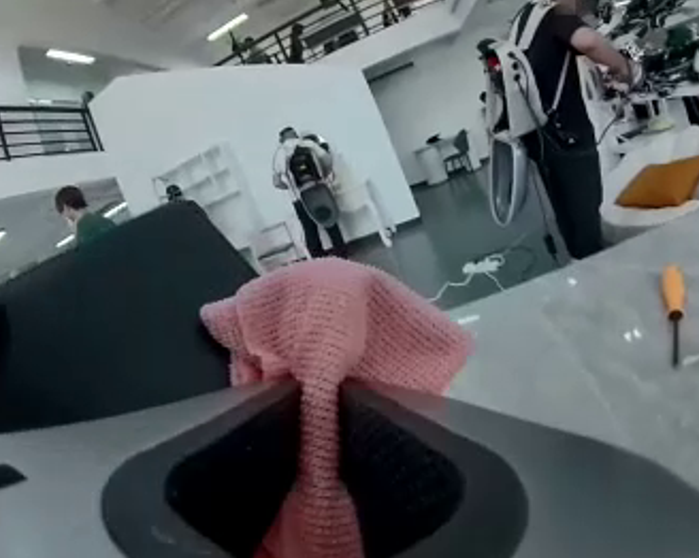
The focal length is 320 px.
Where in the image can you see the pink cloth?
(333,367)

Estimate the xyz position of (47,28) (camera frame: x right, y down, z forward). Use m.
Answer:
(-4.899, -3.867, 2.903)

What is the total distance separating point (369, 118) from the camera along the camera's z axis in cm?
347.6

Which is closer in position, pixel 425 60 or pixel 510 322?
pixel 510 322

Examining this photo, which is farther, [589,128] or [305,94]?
[305,94]

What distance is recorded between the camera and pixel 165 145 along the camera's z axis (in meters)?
3.678

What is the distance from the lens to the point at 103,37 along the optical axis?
12.970 feet

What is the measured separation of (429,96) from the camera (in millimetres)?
5140

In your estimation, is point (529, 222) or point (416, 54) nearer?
point (529, 222)

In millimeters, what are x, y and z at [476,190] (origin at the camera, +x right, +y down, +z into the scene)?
(1768, -1175, 4199)

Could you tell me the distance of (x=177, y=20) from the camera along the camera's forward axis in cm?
530.4

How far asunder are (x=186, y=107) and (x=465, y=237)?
3704mm

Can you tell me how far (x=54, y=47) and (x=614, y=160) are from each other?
25.257 ft

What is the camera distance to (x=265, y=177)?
3793mm

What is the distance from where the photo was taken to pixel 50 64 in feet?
11.508

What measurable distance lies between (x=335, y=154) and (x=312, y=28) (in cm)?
304.1

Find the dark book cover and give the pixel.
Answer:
(90, 303)

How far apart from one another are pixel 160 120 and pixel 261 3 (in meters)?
5.328

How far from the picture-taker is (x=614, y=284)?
15.81 inches
